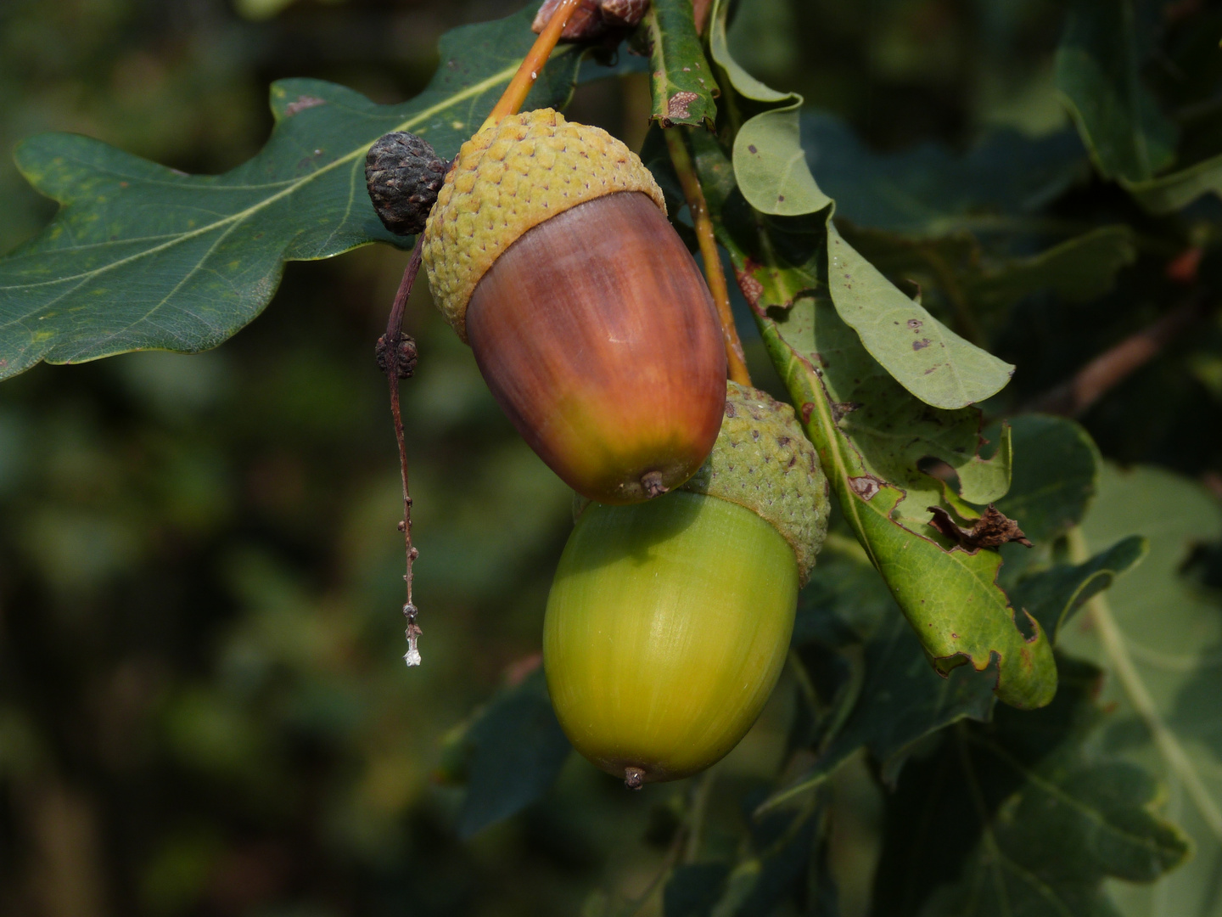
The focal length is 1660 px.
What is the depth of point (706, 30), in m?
0.139
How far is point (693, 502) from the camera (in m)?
0.127
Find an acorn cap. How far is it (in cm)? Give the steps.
Pixel: (764, 471)
Edges: (722, 419), (825, 537)
Apparent size = √((825 − 722)² + (537 − 419)²) = 157 px
Actual size ≈ 1.2 cm
Distance from the camera = focal length × actual size ÷ apparent size = 1660 × 1.2 ÷ 157 = 12.7 cm
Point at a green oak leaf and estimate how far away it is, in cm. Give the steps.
Pixel: (877, 447)
Edges: (697, 135), (1029, 702)
Apparent size = √((1029 − 697)² + (702 − 135)²) = 657 px
Actual size ≈ 5.2 cm
Distance from the camera = focal length × actual size ÷ apparent size = 1660 × 5.2 ÷ 657 = 13.1 cm
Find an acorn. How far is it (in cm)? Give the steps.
Pixel: (686, 599)
Edges: (597, 764), (792, 408)
Apparent size = √((792 − 597)² + (764 − 408)²) = 406 px
Actual size ≈ 3.0 cm
Distance from the camera = focal length × actual size ÷ apparent size = 1660 × 3.0 ÷ 406 = 12.3 cm
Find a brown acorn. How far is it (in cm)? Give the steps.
Pixel: (580, 303)
Edges: (493, 127), (669, 486)
Apparent size = √((669 − 493)² + (486 − 127)²) = 400 px
Actual size ≈ 2.9 cm
Distance from the camera = focal length × actual size ÷ apparent size = 1660 × 2.9 ÷ 400 = 12.0 cm
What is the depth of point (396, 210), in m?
0.131
